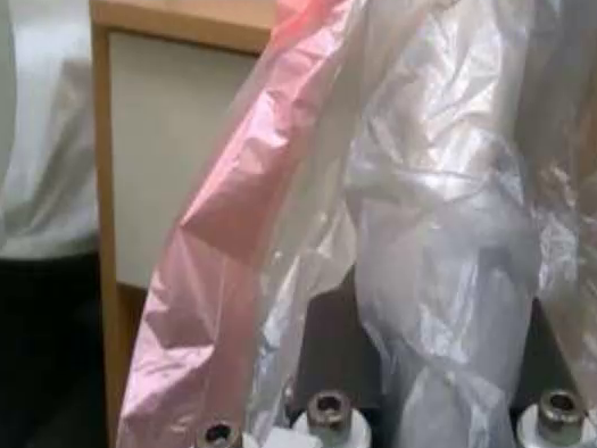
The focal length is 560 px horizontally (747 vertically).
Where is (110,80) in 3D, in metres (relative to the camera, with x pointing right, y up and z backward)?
(-0.133, 0.077, -0.430)

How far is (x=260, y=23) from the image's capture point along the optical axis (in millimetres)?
396

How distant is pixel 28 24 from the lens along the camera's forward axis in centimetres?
48.6

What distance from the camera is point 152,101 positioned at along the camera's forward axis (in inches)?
16.74

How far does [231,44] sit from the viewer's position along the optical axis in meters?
0.39

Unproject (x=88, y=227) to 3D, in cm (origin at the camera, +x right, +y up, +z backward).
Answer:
(-19.1, -0.4, -54.3)

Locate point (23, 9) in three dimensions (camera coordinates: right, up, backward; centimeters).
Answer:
(-21.5, 12.6, -48.0)

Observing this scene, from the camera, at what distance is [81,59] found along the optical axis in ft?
1.76

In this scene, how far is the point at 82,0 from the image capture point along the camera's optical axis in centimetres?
54.6

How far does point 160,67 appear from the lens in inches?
16.36

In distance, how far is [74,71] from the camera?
1.728 ft

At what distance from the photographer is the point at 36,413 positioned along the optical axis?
2.475 feet
